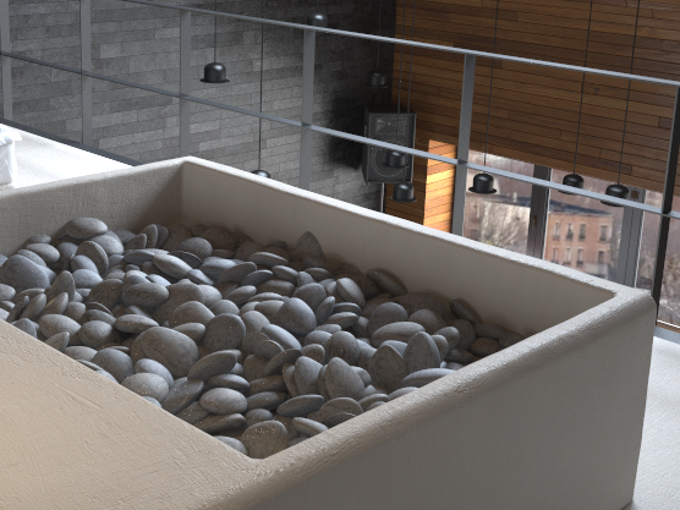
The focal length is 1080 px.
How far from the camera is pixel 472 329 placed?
2997 millimetres

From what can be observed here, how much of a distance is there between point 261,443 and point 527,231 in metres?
8.54

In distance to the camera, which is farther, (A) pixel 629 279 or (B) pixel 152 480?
(A) pixel 629 279

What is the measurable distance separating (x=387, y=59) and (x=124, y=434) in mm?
8936

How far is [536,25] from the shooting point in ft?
31.1

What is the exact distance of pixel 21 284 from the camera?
3.18 metres

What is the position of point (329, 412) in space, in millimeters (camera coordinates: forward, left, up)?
(2414, 24, -345)

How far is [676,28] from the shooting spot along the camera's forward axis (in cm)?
859

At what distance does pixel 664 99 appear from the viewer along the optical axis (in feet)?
28.9

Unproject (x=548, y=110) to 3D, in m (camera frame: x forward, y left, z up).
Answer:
(9.58, -1.83, 1.27)

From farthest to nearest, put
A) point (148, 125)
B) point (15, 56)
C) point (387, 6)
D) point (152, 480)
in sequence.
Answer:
point (387, 6) > point (148, 125) > point (15, 56) > point (152, 480)

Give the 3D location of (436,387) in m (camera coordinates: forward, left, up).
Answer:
(2.21, -0.19, -0.26)

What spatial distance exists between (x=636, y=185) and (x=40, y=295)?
714 centimetres

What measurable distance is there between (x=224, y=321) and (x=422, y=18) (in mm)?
7950

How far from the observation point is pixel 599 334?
2.58m

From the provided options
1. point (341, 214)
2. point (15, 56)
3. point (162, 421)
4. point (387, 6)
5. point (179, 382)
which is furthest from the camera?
point (387, 6)

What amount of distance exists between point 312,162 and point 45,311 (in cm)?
738

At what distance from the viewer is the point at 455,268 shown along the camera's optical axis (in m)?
3.12

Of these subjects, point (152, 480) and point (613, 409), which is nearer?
point (152, 480)

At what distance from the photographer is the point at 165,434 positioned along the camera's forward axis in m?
1.97

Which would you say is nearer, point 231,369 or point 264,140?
point 231,369

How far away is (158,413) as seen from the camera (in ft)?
6.70

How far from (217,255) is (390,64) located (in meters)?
7.43
